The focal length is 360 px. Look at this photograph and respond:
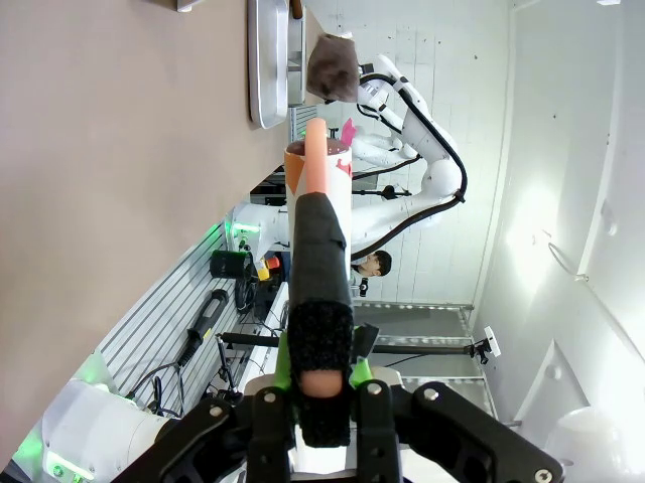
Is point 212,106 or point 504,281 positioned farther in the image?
point 504,281

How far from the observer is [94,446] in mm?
323

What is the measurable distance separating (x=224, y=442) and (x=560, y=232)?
122.77 inches

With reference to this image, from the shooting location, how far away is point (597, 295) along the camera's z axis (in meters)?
2.006

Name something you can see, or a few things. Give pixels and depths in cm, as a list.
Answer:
- white bottle (320, 171): 18.3 cm
- table (101, 151): 30.5 cm

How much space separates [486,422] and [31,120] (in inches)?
13.49

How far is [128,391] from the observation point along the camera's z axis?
556 millimetres

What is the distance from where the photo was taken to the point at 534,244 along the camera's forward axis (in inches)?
118.43

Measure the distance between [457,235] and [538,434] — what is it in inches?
100.04

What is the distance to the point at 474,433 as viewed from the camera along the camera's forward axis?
8.9cm

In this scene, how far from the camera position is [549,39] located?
246.0 cm

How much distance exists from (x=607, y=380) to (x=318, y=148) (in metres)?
2.523

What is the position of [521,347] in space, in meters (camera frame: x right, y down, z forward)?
(1.822, 0.832, 3.053)

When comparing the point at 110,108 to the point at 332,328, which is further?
the point at 110,108

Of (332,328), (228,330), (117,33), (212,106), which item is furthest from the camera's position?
(228,330)

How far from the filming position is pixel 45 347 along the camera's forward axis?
24.2 centimetres

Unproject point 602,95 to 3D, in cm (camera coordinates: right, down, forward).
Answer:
(191.0, -115.5, 184.6)

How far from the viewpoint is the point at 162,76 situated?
39.3 centimetres
